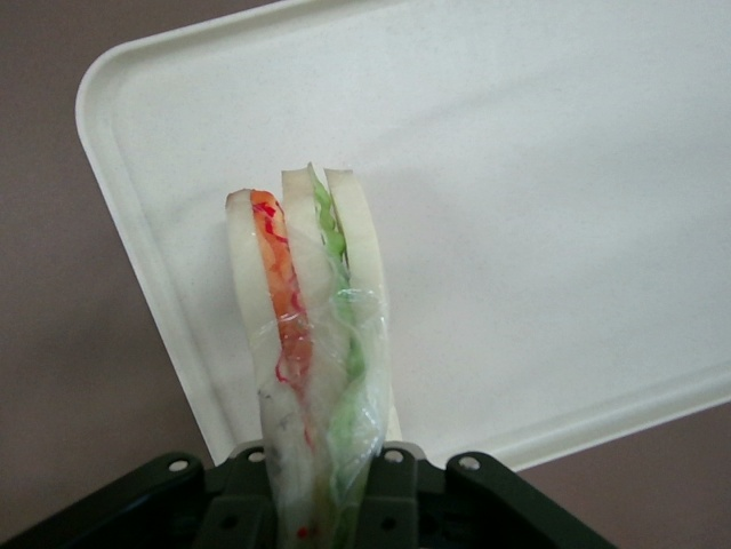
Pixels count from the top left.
spatial distance the tray @ column 548, row 229 to the spot at pixel column 506, row 378 (inches) ... 3
foreground pick, the sandwich @ column 308, row 343 vs the spot at pixel column 152, row 442 ... sandwich @ column 308, row 343
the tray @ column 548, row 229 depth estimate (inches) ... 9
viewer distance to the spot at pixel column 129, row 410 (inches) ... 9
measured depth of the spot at pixel column 304, row 448 (inches) ... 4
